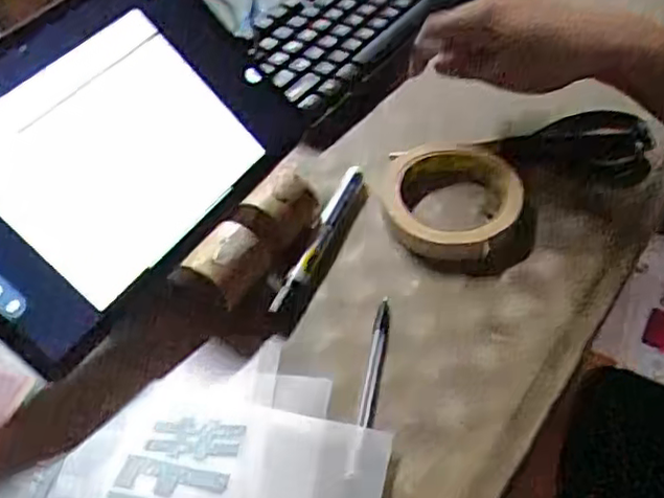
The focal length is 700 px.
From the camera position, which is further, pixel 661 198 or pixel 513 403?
pixel 661 198

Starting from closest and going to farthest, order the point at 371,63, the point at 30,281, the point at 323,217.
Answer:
the point at 30,281, the point at 323,217, the point at 371,63

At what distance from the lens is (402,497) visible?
371 mm

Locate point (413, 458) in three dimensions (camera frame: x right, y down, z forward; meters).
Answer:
(0.045, 0.116, 0.384)

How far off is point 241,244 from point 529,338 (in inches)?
7.53

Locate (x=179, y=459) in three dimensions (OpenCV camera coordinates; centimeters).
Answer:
(-8.3, 11.5, 38.2)

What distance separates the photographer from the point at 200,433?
0.394 m

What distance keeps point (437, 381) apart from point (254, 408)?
0.359 feet

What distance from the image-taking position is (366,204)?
1.661 feet

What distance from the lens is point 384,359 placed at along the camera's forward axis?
1.401ft

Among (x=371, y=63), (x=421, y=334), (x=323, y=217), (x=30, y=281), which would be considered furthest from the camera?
(x=371, y=63)

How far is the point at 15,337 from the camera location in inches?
15.15

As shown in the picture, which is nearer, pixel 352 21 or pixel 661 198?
pixel 661 198

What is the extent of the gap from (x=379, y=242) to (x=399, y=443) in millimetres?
152

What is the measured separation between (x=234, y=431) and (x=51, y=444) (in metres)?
0.100

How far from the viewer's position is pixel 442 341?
43.7cm

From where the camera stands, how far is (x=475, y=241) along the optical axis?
0.471 meters

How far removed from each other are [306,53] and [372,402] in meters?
0.320

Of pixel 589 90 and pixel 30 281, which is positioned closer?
pixel 30 281

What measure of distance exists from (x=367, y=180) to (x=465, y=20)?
0.133 m

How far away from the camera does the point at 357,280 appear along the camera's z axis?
0.467 meters

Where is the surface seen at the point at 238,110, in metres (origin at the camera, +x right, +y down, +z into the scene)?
(-0.067, -0.099, 0.502)

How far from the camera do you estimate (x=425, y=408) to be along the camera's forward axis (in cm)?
40.4
